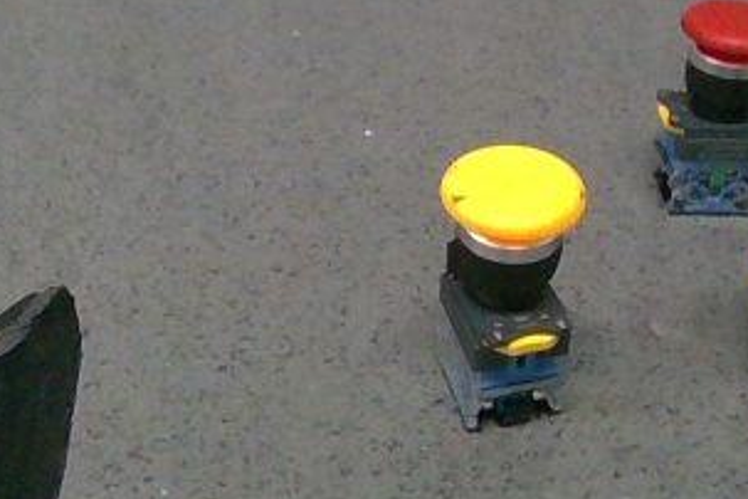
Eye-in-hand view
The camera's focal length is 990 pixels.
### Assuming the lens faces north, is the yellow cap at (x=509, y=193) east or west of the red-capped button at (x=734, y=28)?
West.

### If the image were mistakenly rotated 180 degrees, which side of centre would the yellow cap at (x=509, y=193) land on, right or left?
Left.

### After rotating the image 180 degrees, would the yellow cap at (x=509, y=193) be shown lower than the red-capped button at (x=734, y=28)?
No.

